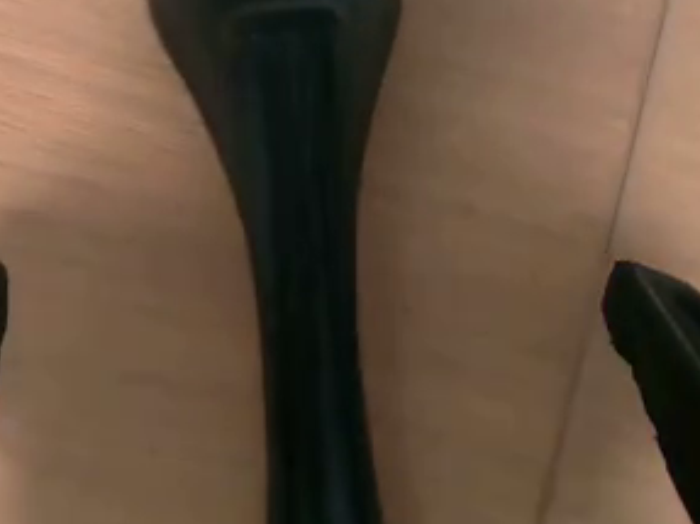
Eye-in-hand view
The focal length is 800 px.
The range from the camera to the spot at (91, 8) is 15.3 cm.
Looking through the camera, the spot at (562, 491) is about 15.7 cm away.
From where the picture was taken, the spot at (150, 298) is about 15.2 cm away.
